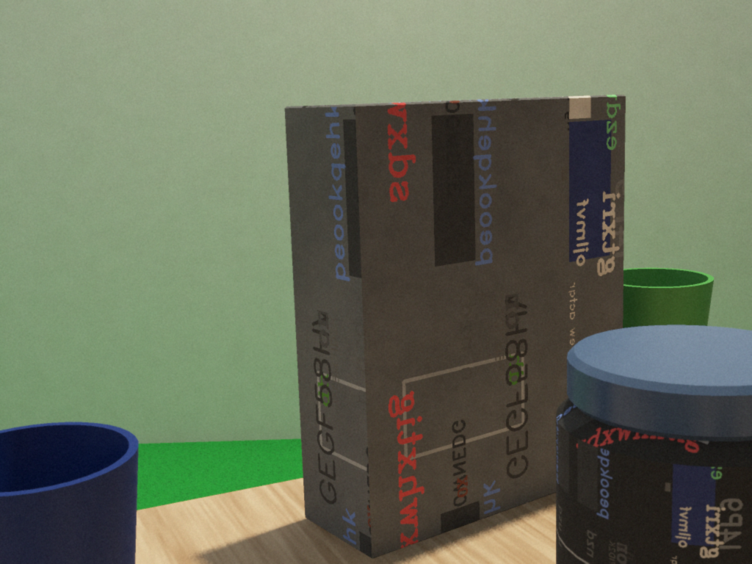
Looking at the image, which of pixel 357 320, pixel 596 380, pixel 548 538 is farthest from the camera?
pixel 548 538

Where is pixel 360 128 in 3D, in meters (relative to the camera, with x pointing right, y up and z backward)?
(-0.007, 0.064, -0.408)

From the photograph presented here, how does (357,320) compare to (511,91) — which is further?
(511,91)

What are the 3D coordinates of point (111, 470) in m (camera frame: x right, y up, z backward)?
(-0.080, -0.057, -0.295)

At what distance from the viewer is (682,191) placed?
10.014 ft

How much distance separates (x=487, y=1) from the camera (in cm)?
295.1

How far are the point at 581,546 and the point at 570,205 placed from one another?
0.789 feet

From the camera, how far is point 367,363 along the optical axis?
1.398 ft

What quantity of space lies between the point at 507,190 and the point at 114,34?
9.013 ft

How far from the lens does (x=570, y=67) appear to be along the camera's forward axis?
9.794ft

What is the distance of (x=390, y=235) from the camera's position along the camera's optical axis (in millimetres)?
424

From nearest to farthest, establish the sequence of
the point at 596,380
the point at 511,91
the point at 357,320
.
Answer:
the point at 596,380 → the point at 357,320 → the point at 511,91

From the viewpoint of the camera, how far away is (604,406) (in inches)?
10.54

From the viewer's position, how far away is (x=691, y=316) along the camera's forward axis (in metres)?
0.55

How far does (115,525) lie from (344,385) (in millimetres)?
158

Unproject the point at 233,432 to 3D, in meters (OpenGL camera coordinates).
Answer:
(-0.465, -0.494, -3.204)

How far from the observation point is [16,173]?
3.05 meters

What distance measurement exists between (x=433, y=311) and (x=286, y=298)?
106.11 inches

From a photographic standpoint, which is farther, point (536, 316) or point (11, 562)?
point (536, 316)

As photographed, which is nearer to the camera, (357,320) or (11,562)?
(11,562)

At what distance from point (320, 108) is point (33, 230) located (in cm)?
286.2

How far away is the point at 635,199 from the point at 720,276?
0.37 m

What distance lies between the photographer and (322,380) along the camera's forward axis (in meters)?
0.46
